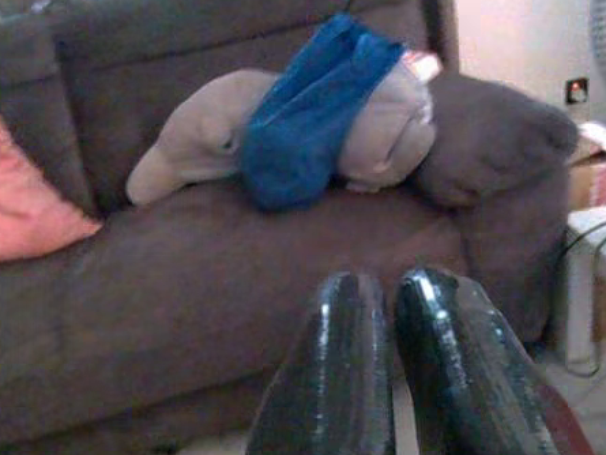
sensor-to-dark grey cushion at (493, 132) distance ... 905 millimeters
the blue bag at (311, 112) camera distance ... 980 millimeters
the beige pillow at (202, 132) depth ... 1191 millimeters
3D dist the beige pillow at (202, 132) to the blue bag at (311, 112) ... 309 millimeters
